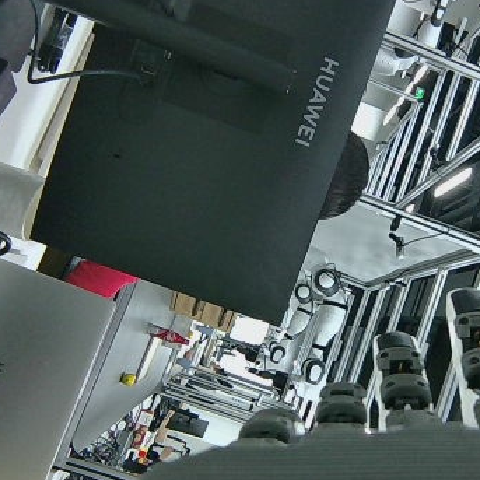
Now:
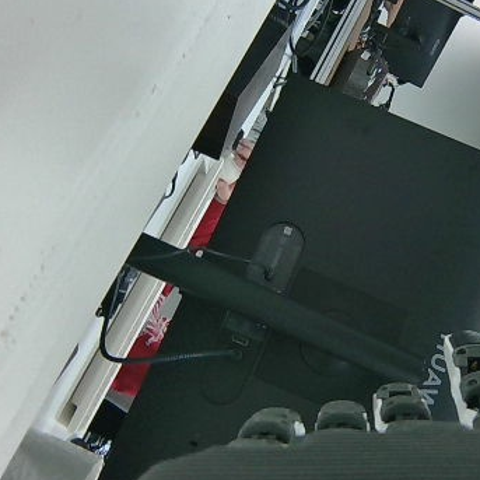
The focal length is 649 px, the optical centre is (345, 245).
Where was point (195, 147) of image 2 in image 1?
out of view
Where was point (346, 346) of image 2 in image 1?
[224, 57]
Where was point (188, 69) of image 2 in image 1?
out of view
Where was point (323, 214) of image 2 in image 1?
out of view
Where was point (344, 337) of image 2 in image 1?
[222, 49]
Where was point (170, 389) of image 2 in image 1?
[93, 113]
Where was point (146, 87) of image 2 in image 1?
out of view
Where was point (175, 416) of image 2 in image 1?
[99, 134]
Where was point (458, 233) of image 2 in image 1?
out of view
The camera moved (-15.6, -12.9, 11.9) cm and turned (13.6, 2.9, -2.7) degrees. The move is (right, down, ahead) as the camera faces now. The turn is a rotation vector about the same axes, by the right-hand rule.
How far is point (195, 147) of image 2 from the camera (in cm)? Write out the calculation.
In image 1: out of view, so can't triangulate
Estimated depth ≈ 65.6 cm
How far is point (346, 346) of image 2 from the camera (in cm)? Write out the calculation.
In image 1: (224, 57)
Lens distortion: small
With the camera's turn undone = (224, 57) rotated by (-13.6, -2.9, 2.7) degrees = (200, 209)
Disparity in x = 200 - 346 = -146 px
Pixels from centre = 200 - 345 = -145 px
Depth = (focal length * move right - pixels from centre * move ahead) / disparity = (649 * (-15.6) - (-145) * 11.9) / (-146) = (-10124.4 - (-1725.5)) / (-146) = -8398.9 / (-146) = 57.5 cm
